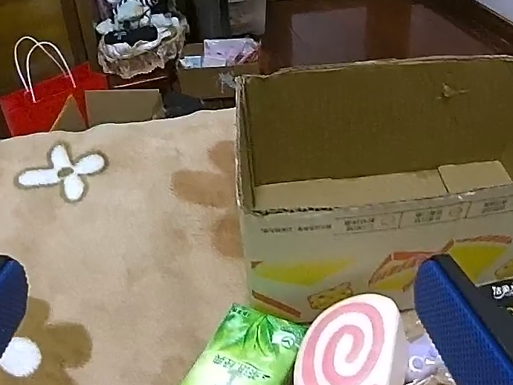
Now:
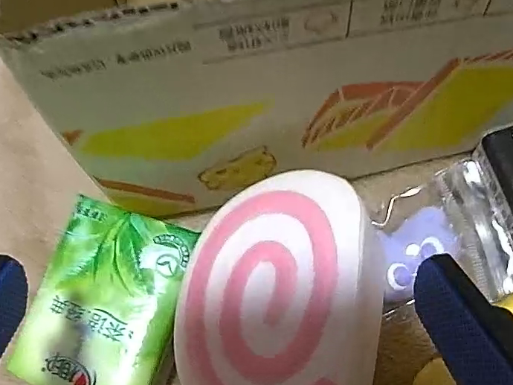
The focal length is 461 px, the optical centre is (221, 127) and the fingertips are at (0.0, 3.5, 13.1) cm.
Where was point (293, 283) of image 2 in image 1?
[362, 343]
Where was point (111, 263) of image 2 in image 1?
[254, 339]
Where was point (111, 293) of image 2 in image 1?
[254, 354]
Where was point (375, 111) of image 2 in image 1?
[408, 268]
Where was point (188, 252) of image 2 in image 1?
[301, 334]
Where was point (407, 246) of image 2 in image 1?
[420, 346]
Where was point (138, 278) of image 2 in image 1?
[270, 348]
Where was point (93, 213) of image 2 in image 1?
[243, 312]
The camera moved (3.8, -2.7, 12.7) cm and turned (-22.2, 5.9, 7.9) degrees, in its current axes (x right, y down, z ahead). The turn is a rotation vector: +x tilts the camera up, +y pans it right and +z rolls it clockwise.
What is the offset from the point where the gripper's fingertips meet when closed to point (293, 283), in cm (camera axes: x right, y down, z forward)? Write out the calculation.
Same point in image 1: (362, 343)
Lens distortion: too large to triangulate
Depth ~ 11.2 cm
Right of the camera ~ 1.8 cm
Down from the camera ~ 4.0 cm
From the fingertips = (right, down, depth) - fingertips = (1.8, 4.0, 11.2) - (0.0, 3.5, 13.1) = (1.8, 0.5, -1.9) cm
Is that point where the fingertips would close? yes
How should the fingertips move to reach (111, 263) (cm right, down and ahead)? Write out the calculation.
Same point in image 1: (254, 339)
Lens distortion: too large to triangulate
Depth ~ 14.5 cm
Right of the camera ~ -3.7 cm
Down from the camera ~ 4.5 cm
From the fingertips = (right, down, depth) - fingertips = (-3.7, 4.5, 14.5) - (0.0, 3.5, 13.1) = (-3.7, 1.0, 1.4) cm
Is that point where the fingertips would close? maybe
